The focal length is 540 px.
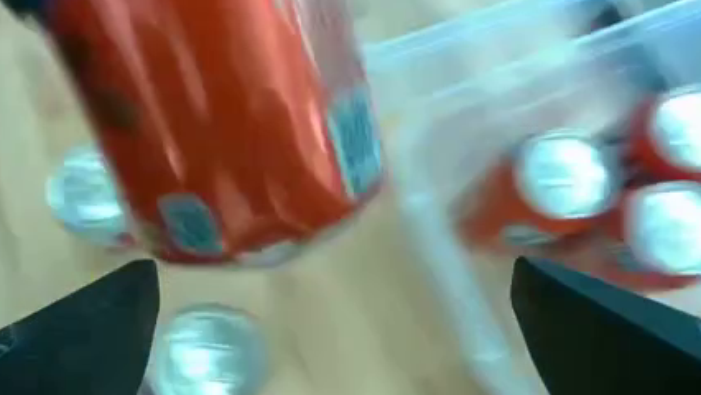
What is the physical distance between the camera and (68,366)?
68 millimetres

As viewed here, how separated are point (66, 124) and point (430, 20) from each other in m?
0.337

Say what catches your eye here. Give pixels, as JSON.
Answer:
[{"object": "red can", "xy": [219, 84]}]

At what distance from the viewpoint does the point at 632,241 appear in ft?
1.078

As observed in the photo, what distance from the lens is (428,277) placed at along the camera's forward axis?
43.4 cm

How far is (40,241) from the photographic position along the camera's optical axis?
0.403 metres

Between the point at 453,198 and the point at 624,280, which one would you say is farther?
the point at 453,198

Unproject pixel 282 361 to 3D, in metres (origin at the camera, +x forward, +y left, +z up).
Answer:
(0.402, 0.052, -0.124)

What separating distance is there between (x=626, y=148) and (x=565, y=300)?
300mm

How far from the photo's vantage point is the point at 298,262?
425 mm

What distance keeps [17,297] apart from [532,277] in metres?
0.409

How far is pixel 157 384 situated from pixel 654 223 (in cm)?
30.0

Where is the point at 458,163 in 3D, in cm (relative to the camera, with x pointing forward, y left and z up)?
(46.4, -9.0, 2.9)

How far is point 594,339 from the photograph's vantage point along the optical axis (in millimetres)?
91

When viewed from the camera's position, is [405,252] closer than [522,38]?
Yes

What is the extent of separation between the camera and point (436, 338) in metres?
0.421

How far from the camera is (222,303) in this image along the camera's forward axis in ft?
1.340

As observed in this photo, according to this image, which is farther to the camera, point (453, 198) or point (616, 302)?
point (453, 198)
